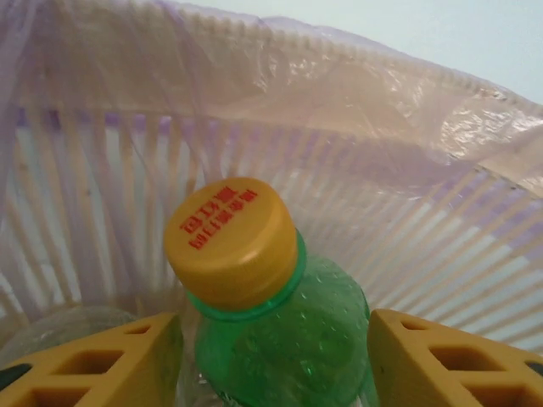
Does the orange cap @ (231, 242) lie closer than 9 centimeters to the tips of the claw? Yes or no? yes
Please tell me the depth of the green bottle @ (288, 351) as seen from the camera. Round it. about 8 centimeters
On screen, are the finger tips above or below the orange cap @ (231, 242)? below
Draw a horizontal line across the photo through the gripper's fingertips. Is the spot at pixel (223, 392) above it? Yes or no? no
